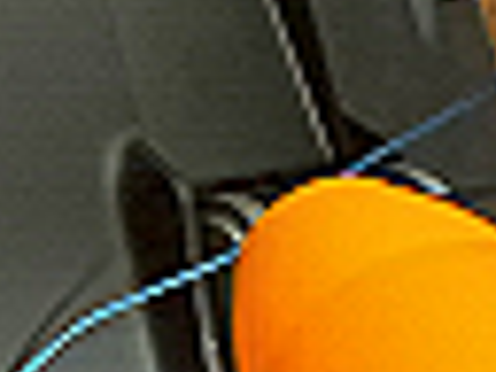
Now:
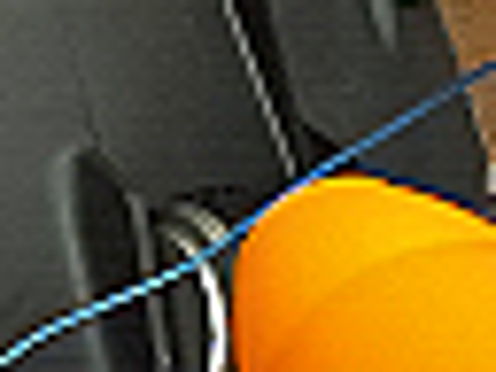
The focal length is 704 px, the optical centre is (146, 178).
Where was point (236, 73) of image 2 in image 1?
[275, 63]
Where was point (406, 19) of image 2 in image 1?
[445, 11]
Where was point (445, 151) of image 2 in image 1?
[483, 142]
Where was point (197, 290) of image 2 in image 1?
hidden
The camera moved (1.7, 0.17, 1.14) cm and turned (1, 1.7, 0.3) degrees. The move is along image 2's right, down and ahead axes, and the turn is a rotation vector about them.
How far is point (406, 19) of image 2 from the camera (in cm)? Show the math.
In image 1: (445, 11)
Lens distortion: small
Corrected for the turn = (445, 11) rotated by (-1, -1.7, -0.3) degrees = (419, 24)
Shift in x = 419 - 406 = 13 px
Pixels from centre = 419 - 146 = 273 px
Depth = (focal length * move right - pixels from centre * move ahead) / shift = (704 * 1.7 - 273 * 1.14) / 13 = (1196.8 - 311.22) / 13 = 885.58 / 13 = 68.1 cm
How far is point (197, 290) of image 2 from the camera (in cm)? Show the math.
In image 1: hidden, so can't triangulate
Estimated depth: about 40.4 cm
